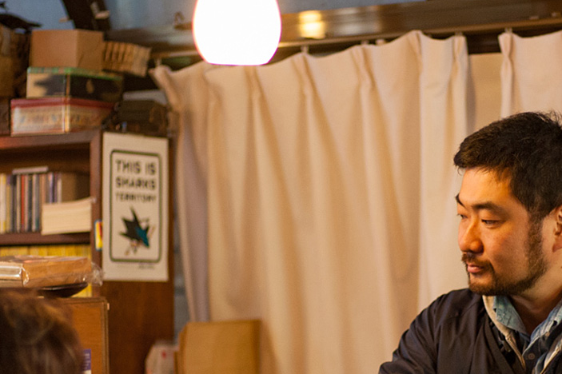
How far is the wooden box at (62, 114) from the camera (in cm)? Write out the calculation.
Endpoints: (11, 116), (110, 112)
Physical span ~ 38.4 cm
Span in the image = sqrt((110 - 11)**2 + (116 - 112)**2) = 99 px
Focal length ~ 1070 px
Depth = focal length * physical span / span in the image = 1070 * 38.4 / 99 = 415.0 cm
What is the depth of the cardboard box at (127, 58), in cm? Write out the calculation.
Endpoints: (103, 53), (148, 61)
Physical span ~ 18.4 cm
Span in the image = sqrt((148 - 103)**2 + (61 - 53)**2) = 46 px
Depth = focal length * physical span / span in the image = 1070 * 18.4 / 46 = 428.0 cm
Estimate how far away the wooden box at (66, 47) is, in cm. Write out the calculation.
Endpoints: (30, 45), (103, 50)
Physical span ~ 28.3 cm
Span in the image = sqrt((103 - 30)**2 + (50 - 45)**2) = 73 px
Depth = focal length * physical span / span in the image = 1070 * 28.3 / 73 = 414.8 cm
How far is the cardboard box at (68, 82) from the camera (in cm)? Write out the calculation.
Endpoints: (26, 81), (122, 86)
Physical span ~ 36.8 cm
Span in the image = sqrt((122 - 26)**2 + (86 - 81)**2) = 96 px
Depth = focal length * physical span / span in the image = 1070 * 36.8 / 96 = 410.2 cm
